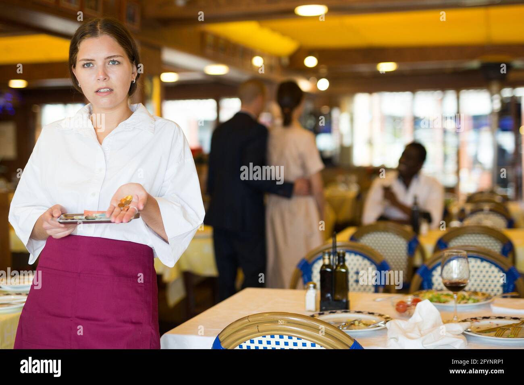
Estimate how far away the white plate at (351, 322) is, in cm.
202.1
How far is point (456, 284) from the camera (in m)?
1.971
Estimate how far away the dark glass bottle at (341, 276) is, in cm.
218.8
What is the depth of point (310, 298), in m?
2.185
